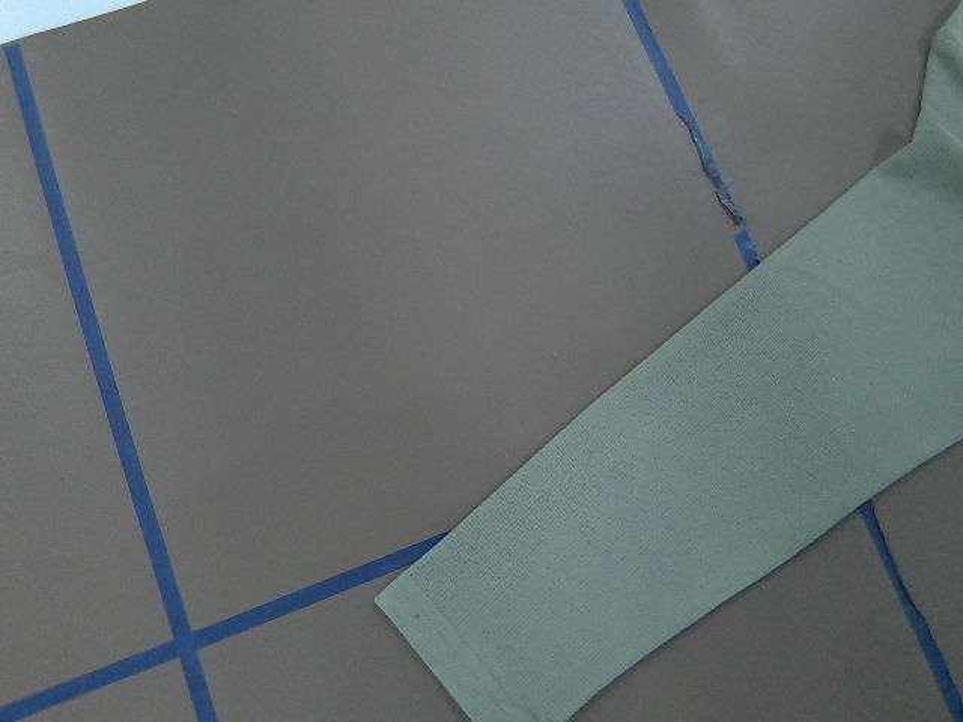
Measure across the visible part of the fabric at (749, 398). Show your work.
Physical size ≈ 14.9 cm
Endpoints: (681, 331), (856, 504)
Size in pixels = √((856 − 681)² + (504 − 331)²) = 246 px
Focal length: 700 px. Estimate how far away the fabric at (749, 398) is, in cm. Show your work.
Distance = focal length × physical size ÷ size in pixels = 700 × 14.9 ÷ 246 = 42.4 cm
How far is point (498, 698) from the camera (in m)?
0.40
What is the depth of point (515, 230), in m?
0.45
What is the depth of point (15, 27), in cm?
45.6
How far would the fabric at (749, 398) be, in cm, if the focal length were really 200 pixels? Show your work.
Distance = focal length × physical size ÷ size in pixels = 200 × 14.9 ÷ 246 = 12.1 cm
